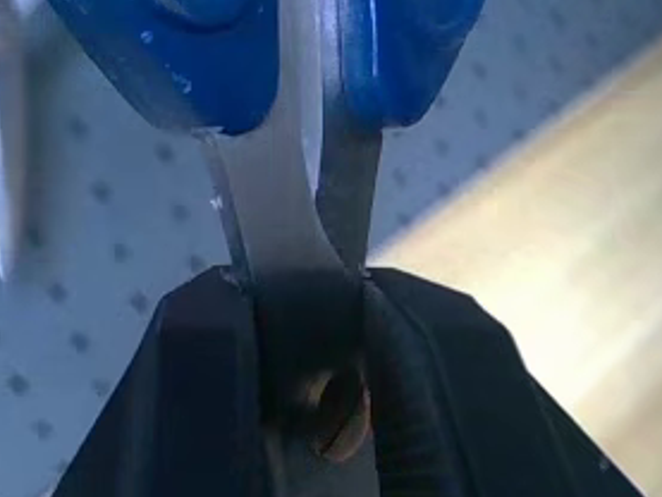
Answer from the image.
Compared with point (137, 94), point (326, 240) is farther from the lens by 0.8 inches.
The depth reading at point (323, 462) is 3.9 inches.
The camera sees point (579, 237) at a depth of 15.1 inches.
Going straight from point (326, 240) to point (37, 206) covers 7.6 inches.
